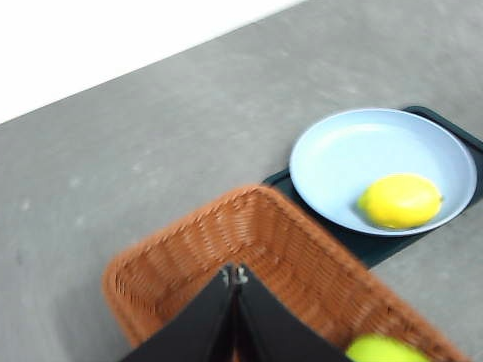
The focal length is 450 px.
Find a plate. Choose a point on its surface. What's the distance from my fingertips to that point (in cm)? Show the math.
Where the fingertips would meet: at (234, 279), depth ≈ 13.3 cm
Plate: at (354, 147), depth ≈ 58.4 cm
Ahead = object depth − fingertip depth = 58.4 − 13.3 = 45.1 cm
Right of the fingertips ≈ 15.4 cm
Down from the fingertips ≈ -7.9 cm
Total distance = √(ahead² + right² + down²) = √(45.1² + 15.4² + (-7.9)²) = 48.3 cm
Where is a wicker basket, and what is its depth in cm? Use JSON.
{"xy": [250, 226], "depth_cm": 48.6}
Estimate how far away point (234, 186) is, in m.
0.57
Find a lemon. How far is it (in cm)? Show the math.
Pixel: (401, 201)
Opposite edges: (399, 173), (399, 228)
Apparent size = 228 − 173 = 55 px
Physical size ≈ 5.8 cm
Distance = focal length × physical size / apparent size = 450 × 5.8 / 55 = 47.5 cm
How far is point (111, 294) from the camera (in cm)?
40.5
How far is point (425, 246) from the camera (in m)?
0.48
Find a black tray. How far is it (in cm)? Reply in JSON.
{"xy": [372, 249], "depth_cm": 47.4}
